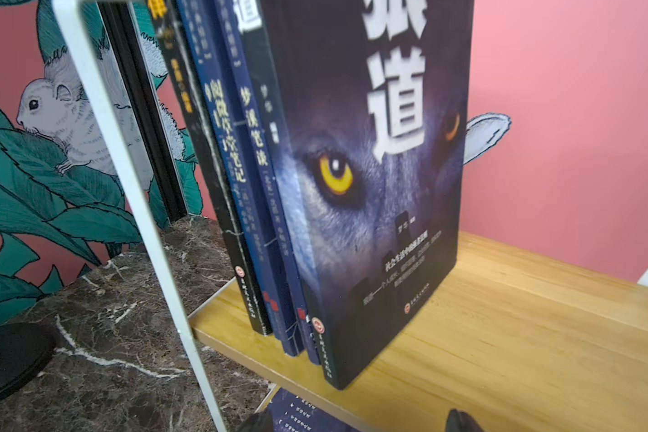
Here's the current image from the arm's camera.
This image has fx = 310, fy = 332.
**Question:** If you scanned the image starting at its left edge, which would you reach last, the navy books at (231, 151) or the black wolf-eye book at (373, 184)?
A: the black wolf-eye book
B: the navy books
**Answer:** A: the black wolf-eye book

**Question:** If a scanner read the photo column by column starting from the left, which would it reach first: the black wolf-eye book at (373, 184) or the navy books at (231, 151)?
A: the navy books
B: the black wolf-eye book
**Answer:** A: the navy books

